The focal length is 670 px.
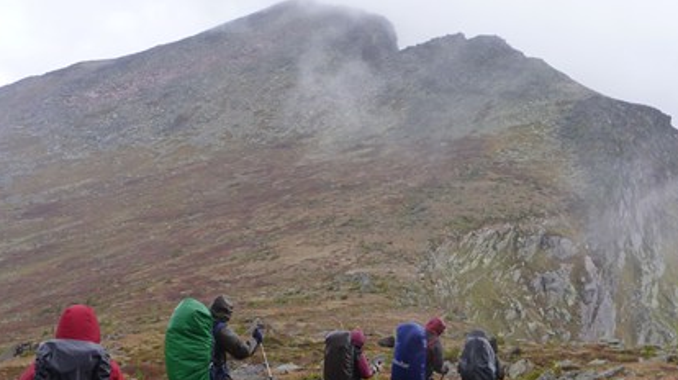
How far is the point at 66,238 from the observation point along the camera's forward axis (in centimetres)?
7311

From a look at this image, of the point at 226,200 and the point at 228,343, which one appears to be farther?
the point at 226,200

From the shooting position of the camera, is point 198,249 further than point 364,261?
Yes

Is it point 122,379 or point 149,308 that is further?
point 149,308

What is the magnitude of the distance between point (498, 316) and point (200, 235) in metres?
30.2

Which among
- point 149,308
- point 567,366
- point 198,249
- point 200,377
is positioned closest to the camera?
point 200,377

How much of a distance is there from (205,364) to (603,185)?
7051 centimetres

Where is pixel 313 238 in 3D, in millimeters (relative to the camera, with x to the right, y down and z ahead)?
(-2144, 4179, 57603)

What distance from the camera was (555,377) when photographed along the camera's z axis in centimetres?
2748

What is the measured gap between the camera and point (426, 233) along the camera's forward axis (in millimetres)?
55974

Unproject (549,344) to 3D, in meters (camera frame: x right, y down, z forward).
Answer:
(12.21, 8.98, 37.77)

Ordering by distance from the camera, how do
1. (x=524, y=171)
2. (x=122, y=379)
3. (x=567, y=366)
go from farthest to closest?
(x=524, y=171) → (x=567, y=366) → (x=122, y=379)

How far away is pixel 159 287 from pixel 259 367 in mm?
24183

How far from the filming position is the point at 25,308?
50357 mm

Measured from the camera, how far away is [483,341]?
1658cm

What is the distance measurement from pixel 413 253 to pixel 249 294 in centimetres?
1370

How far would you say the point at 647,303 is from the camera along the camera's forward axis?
235 ft

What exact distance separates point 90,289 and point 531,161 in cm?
4969

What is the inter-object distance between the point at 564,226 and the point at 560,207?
11.6 feet

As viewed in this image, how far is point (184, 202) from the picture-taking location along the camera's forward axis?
7926 cm

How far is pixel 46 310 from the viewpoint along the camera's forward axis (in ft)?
158

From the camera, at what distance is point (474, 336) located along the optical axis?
16691mm

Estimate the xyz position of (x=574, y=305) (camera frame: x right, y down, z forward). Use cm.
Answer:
(2031, 998, 5626)
